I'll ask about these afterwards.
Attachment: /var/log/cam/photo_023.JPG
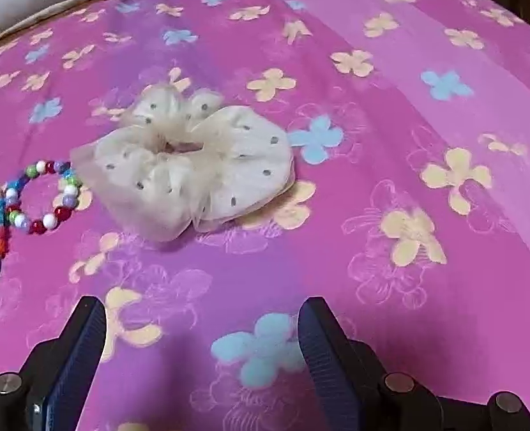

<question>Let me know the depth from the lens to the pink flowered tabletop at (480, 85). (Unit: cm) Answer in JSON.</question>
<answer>{"estimate_cm": 26.3}</answer>
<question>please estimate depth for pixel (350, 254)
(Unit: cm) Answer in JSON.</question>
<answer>{"estimate_cm": 19.2}</answer>
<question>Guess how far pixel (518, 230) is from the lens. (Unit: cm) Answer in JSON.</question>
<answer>{"estimate_cm": 18.5}</answer>
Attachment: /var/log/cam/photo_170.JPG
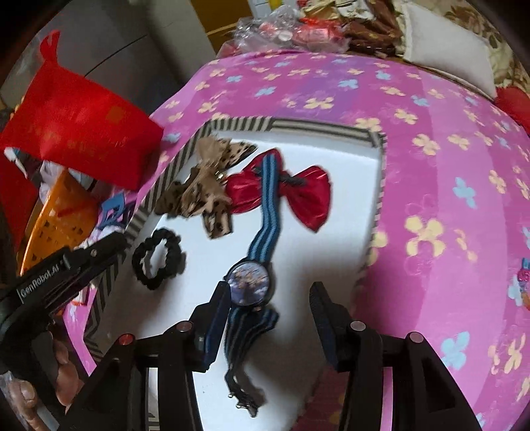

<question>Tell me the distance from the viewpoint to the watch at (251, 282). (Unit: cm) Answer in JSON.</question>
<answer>{"estimate_cm": 15.1}</answer>
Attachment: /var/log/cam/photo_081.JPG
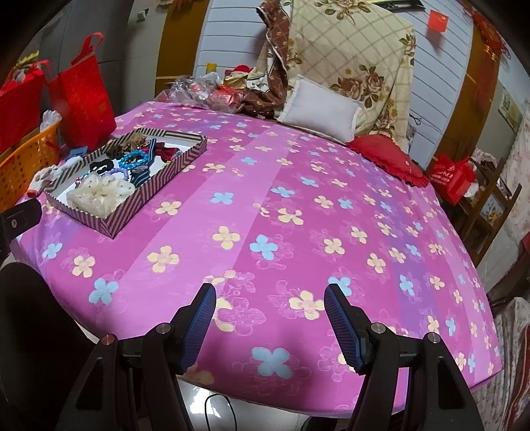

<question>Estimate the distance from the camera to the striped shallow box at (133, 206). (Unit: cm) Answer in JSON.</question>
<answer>{"estimate_cm": 24.8}</answer>
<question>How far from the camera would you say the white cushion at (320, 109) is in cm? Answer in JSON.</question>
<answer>{"estimate_cm": 89.6}</answer>
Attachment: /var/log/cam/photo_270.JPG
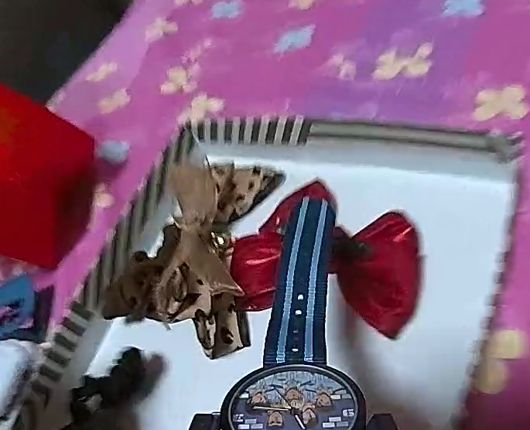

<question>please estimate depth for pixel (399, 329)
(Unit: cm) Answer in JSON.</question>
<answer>{"estimate_cm": 21.1}</answer>
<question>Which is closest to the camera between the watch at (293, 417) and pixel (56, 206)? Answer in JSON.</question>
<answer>{"estimate": "watch at (293, 417)"}</answer>
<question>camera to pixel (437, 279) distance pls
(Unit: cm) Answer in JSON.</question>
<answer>{"estimate_cm": 22.1}</answer>
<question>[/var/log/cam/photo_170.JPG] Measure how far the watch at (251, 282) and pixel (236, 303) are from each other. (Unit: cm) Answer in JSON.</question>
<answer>{"estimate_cm": 2.0}</answer>
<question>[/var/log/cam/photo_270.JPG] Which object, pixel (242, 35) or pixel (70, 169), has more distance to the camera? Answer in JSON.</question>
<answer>{"estimate": "pixel (242, 35)"}</answer>
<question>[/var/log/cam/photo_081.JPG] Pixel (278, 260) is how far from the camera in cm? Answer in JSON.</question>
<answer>{"estimate_cm": 26.4}</answer>
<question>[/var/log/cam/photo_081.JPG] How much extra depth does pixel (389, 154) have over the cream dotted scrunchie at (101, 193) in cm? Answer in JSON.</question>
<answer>{"estimate_cm": 48.1}</answer>
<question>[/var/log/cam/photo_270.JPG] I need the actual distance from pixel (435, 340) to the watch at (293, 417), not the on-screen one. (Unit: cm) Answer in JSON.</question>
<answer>{"estimate_cm": 12.2}</answer>
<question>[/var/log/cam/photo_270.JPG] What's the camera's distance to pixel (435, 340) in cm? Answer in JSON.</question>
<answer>{"estimate_cm": 20.3}</answer>
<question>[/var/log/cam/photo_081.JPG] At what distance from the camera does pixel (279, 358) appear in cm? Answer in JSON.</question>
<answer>{"estimate_cm": 17.6}</answer>
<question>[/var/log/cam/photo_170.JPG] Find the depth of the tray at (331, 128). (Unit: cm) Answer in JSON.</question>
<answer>{"estimate_cm": 18.0}</answer>
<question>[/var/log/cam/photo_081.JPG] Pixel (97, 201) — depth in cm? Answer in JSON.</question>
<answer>{"estimate_cm": 21.2}</answer>
